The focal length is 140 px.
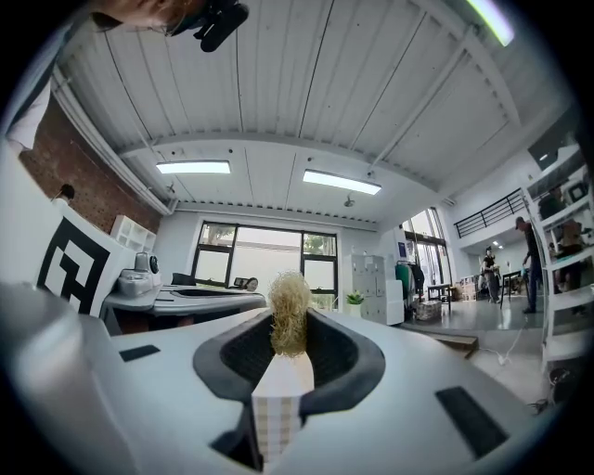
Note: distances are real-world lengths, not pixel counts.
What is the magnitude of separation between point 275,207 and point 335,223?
4.999 ft

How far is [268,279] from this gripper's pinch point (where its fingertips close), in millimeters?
3172

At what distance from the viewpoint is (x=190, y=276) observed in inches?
54.73

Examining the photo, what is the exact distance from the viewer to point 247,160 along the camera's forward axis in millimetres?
1885

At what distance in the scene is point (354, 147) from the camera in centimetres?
159.8

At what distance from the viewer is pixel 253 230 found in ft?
11.10

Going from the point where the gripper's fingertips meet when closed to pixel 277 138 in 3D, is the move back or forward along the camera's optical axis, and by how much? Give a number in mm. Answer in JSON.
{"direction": "forward", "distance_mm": 1367}

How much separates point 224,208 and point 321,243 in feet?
8.39

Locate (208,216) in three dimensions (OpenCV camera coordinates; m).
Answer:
(-2.051, -0.577, 3.004)

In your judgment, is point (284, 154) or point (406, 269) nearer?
point (284, 154)

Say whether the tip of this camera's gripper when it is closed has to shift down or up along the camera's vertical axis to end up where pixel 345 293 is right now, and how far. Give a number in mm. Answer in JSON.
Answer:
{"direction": "down", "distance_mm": 1123}

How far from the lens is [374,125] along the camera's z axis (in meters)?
1.25

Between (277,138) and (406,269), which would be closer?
(277,138)

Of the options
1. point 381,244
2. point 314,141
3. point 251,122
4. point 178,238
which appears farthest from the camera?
point 381,244

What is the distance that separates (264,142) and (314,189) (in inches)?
51.68

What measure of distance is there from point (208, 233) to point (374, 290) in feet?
13.35

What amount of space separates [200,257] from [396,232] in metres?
5.56

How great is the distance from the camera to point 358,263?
9.196 feet

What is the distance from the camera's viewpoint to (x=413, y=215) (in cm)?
249.4

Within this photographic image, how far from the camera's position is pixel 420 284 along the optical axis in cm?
294.4

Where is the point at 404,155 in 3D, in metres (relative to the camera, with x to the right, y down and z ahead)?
(1.586, -1.239, 1.533)

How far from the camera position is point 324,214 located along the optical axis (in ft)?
11.11

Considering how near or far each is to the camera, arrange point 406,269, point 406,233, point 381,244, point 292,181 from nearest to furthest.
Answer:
1. point 292,181
2. point 406,269
3. point 381,244
4. point 406,233

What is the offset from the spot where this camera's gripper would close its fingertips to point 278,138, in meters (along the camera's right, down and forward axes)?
(-0.183, -1.295, 1.367)

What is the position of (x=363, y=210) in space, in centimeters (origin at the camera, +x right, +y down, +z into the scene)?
(161.6, -72.3, 305.7)

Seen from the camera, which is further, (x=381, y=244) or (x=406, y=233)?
(x=406, y=233)

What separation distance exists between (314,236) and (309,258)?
61.2 cm
